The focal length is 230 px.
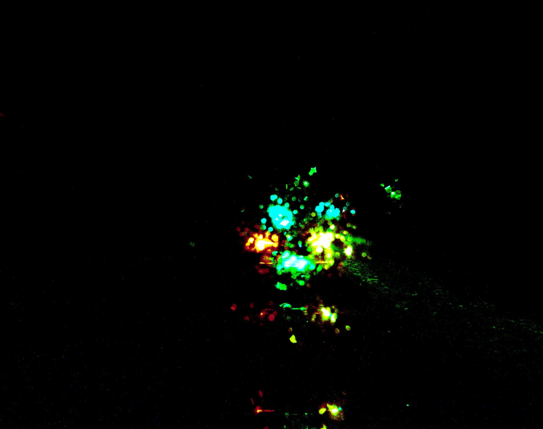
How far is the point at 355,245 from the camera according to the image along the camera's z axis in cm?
1177

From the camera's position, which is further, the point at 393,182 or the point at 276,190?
the point at 276,190

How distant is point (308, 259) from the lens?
191 inches

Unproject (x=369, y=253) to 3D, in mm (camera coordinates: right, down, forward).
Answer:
(3949, 1524, 8989)

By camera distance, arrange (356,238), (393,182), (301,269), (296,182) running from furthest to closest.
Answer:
1. (296,182)
2. (393,182)
3. (356,238)
4. (301,269)

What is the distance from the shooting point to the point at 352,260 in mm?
7644

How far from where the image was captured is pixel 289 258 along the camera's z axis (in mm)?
4922

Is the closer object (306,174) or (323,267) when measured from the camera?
(323,267)

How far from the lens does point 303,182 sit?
1934 inches

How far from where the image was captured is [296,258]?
4.88 meters

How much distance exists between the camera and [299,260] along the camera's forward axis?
485 cm

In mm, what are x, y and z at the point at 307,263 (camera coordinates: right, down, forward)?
(771, 1030, 4802)

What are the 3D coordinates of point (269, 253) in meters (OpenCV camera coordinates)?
(-0.04, 0.85, 5.01)

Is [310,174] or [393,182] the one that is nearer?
[393,182]

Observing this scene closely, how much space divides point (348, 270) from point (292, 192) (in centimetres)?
4378

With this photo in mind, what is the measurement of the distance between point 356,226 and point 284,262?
8.89 m

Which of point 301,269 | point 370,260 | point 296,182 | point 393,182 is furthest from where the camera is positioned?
point 296,182

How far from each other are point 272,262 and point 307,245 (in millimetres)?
841

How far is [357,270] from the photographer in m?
6.30

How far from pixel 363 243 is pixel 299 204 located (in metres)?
38.4

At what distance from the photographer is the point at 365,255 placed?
27.9ft

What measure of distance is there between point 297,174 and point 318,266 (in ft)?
159

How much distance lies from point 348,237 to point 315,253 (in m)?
9.70
